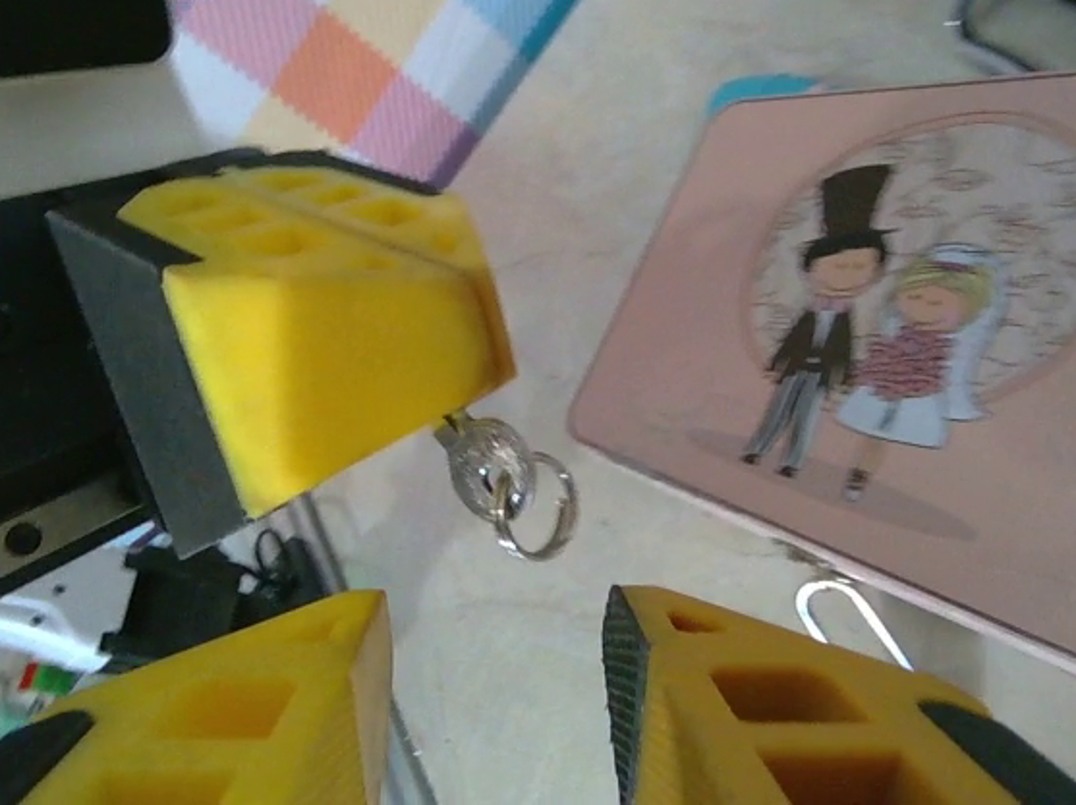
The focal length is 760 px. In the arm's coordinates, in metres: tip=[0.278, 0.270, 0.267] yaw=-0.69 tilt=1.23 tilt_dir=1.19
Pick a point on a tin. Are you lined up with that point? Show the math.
Tin: pixel (883, 323)
Spot straight below the gripper: (939, 781)
Error right in the picture ≈ 0.030 m (measured in the arm's xy plane; from this camera angle, the point appears left of the landing spot)
Error up in the picture ≈ 0.133 m
Picture right, in the arm's axes = (cos(yaw), sin(yaw)) = (cos(-0.69), sin(-0.69)) = (0.771, -0.637)
Picture up, in the arm's axes = (-sin(yaw), cos(yaw)) = (0.637, 0.771)
Move = error right × picture right + error up × picture up = 0.030 × (0.771, -0.637) + 0.133 × (0.637, 0.771) = (0.108, 0.083) m
New position = tip + move = (0.278, 0.270) + (0.108, 0.083) = (0.386, 0.353) m
Length of the move = √(0.108² + 0.083²) = 0.136 m
Lined up (within 0.02 m)? 0.136 ≥ 0.02, so no
